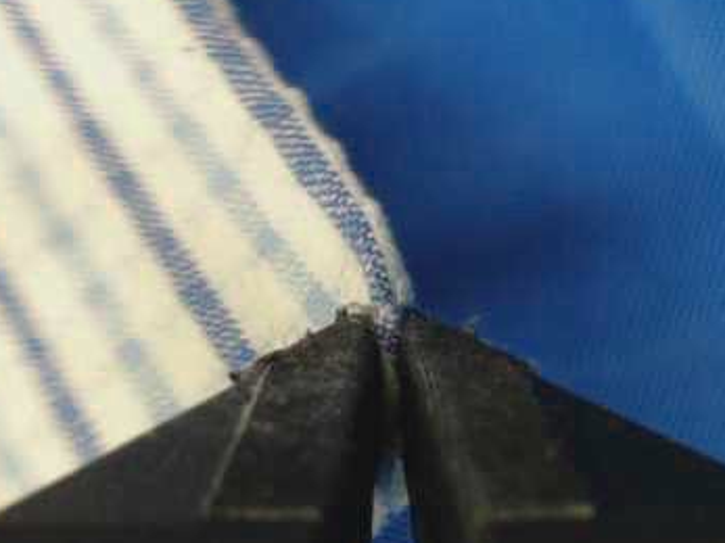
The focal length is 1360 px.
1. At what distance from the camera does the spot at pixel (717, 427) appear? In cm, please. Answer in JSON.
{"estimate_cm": 20.3}
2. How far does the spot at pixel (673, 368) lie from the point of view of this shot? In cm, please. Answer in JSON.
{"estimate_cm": 20.5}
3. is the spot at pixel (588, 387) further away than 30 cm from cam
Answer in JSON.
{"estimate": false}
